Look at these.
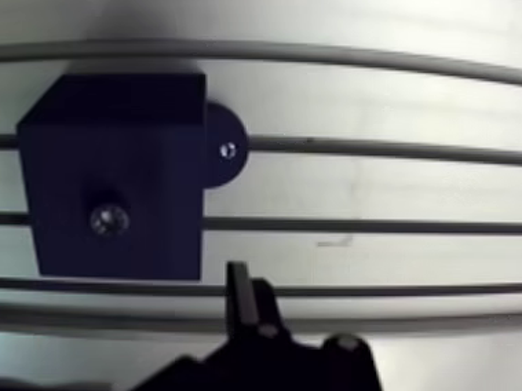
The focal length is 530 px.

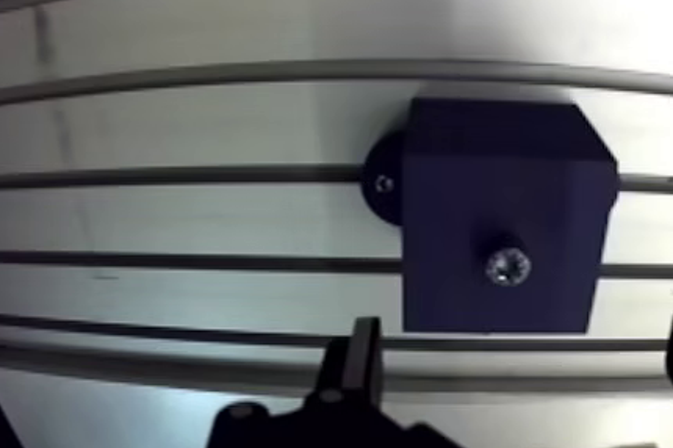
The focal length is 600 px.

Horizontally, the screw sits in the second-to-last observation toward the left.
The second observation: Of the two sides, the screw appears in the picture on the right.
